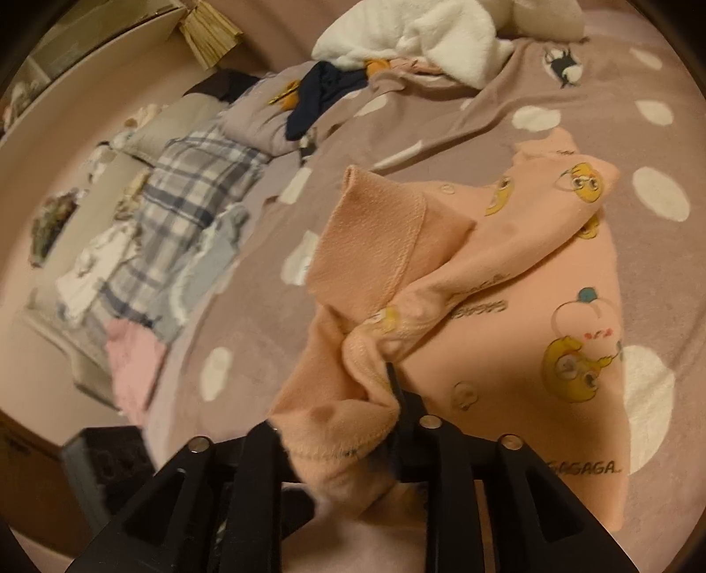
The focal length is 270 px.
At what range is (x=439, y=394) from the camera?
0.380ft

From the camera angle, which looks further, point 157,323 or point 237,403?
point 157,323

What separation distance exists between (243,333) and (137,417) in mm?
316

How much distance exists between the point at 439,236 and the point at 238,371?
0.778 ft

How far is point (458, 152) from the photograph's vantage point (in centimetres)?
25.7

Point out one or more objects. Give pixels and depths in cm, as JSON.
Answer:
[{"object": "ribbed cuff", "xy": [375, 233], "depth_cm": 12.1}, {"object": "plaid cloth", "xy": [193, 190], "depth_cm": 54.2}]

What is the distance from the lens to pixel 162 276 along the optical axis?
49.6cm

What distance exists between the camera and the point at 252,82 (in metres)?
0.850

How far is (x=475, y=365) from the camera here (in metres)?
0.112

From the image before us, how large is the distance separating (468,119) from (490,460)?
363mm

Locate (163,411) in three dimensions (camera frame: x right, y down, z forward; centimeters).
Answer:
(-29.9, 17.3, 32.8)

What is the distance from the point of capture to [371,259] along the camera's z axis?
0.124m

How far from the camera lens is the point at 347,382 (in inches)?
4.54

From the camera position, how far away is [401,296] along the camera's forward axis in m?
0.124

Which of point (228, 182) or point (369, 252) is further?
point (228, 182)

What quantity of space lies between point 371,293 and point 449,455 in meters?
0.082

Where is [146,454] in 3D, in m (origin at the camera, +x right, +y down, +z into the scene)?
(-0.154, 0.114, 0.136)

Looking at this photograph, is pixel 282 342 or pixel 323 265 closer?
pixel 323 265
